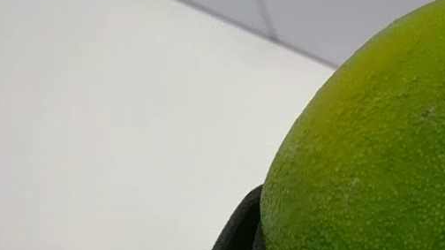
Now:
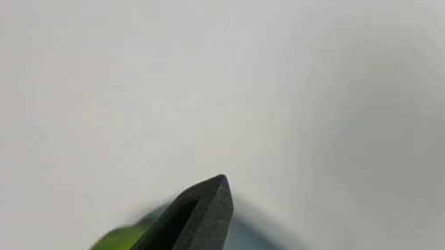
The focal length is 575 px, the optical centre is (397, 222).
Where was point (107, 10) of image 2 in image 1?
[65, 161]
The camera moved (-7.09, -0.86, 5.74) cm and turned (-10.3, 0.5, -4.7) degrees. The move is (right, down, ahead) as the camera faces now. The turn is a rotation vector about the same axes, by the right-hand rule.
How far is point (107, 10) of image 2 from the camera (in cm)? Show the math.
Same point in image 1: (65, 161)
Lens distortion: small
Corrected for the turn = (65, 161) rotated by (10.3, -0.5, 4.7) degrees = (55, 24)
Disparity in x = 55 - 107 = -52 px
Pixels from centre = 55 - 397 = -342 px
Depth = (focal length * move right - pixels from centre * move ahead) / disparity = (575 * (-7.09) - (-342) * 5.74) / (-52) = (-4076.75 - (-1963.08)) / (-52) = -2113.67 / (-52) = 40.6 cm
